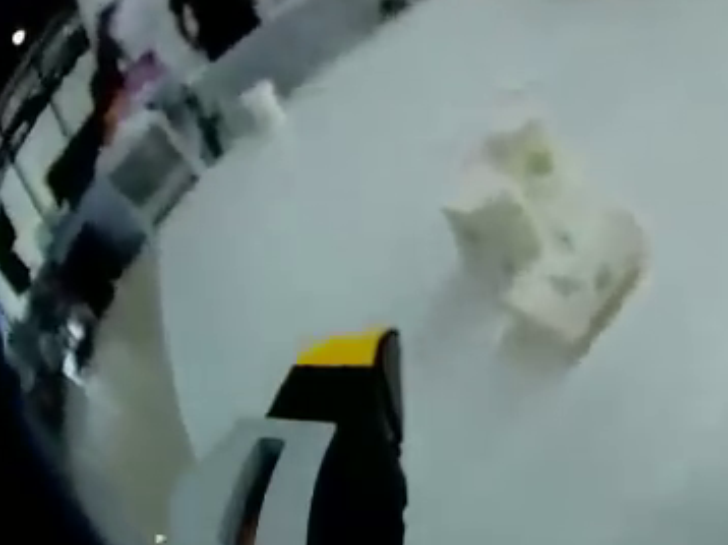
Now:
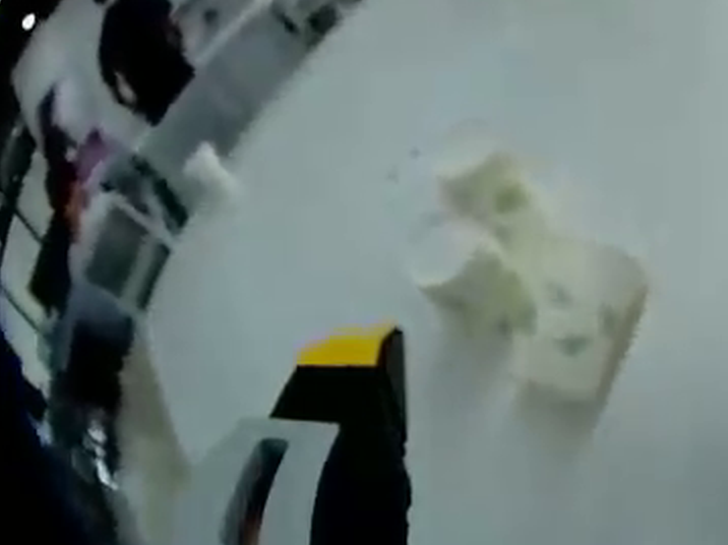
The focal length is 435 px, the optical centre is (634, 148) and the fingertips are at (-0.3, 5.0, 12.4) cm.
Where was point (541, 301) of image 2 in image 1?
[547, 243]
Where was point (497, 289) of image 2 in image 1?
[511, 231]
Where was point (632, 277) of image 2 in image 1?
[634, 242]
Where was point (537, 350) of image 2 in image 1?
[534, 285]
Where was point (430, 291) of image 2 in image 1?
[452, 219]
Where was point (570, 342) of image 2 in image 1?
[565, 283]
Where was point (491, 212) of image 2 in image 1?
[521, 170]
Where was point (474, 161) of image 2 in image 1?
[516, 126]
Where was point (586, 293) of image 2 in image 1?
[589, 246]
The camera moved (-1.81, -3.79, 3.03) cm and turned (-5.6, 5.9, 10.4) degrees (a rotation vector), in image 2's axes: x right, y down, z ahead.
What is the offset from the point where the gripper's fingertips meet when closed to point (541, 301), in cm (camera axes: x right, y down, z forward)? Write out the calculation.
Match in image 1: (547, 243)
Lens distortion: small
Without the rotation = (547, 243) rotated by (5.6, -5.9, -10.4) degrees = (517, 219)
Shift in y = 219 - 301 = -82 px
Pixels from centre = 219 - 148 = 71 px
Depth = (focal length · move down - pixels from centre · move ahead) / shift = (435 · (-3.79) - 71 · 3.03) / (-82) = (-1648.65 - 215.13) / (-82) = -1863.78 / (-82) = 22.7 cm
Right of the camera ≈ -5.2 cm
Down from the camera ≈ 8.5 cm
From the fingertips = (right, down, depth) - fingertips = (-5.2, 8.5, 22.7) - (-0.3, 5.0, 12.4) = (-4.9, 3.5, 10.3) cm
Between the fingers? no
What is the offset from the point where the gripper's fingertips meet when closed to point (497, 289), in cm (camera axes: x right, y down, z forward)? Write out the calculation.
Match in image 1: (511, 231)
Lens distortion: too large to triangulate
Estimated depth ≈ 23.3 cm
Right of the camera ≈ -7.9 cm
Down from the camera ≈ 8.2 cm
From the fingertips = (right, down, depth) - fingertips = (-7.9, 8.2, 23.3) - (-0.3, 5.0, 12.4) = (-7.6, 3.2, 10.9) cm
Between the fingers? no
